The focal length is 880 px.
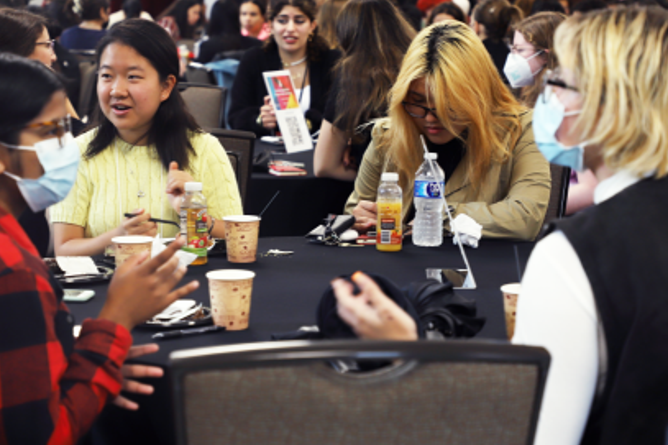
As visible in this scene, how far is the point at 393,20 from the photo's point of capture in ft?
12.6

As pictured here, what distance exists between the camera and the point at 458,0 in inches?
370

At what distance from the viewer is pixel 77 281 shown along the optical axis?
2011 millimetres

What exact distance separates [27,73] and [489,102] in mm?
1586

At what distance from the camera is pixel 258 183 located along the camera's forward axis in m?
3.53

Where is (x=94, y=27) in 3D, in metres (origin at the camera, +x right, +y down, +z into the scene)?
(-1.95, -1.59, 7.14)

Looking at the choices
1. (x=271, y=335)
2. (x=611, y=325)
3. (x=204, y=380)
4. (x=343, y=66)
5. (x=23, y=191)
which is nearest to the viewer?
(x=204, y=380)

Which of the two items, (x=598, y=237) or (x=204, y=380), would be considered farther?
(x=598, y=237)

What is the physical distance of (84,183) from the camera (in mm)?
2532

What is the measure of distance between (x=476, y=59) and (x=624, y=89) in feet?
4.57

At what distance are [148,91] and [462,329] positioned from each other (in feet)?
4.35

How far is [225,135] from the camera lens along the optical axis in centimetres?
303

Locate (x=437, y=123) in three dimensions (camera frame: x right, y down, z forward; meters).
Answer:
(0.30, -0.29, 2.63)

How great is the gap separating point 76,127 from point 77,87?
3.62ft

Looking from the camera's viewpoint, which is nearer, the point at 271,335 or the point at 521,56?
the point at 271,335

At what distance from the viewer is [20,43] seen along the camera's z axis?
9.48 feet

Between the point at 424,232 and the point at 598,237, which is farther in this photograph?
the point at 424,232

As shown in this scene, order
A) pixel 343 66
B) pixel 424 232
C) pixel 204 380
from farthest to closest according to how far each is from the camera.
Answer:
pixel 343 66, pixel 424 232, pixel 204 380

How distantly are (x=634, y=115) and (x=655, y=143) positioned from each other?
0.05 metres

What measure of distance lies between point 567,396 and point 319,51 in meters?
3.73

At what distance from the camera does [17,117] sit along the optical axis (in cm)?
136

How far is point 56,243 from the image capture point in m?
2.46

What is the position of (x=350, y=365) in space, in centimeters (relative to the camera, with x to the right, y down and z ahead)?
(2, 21, 132)
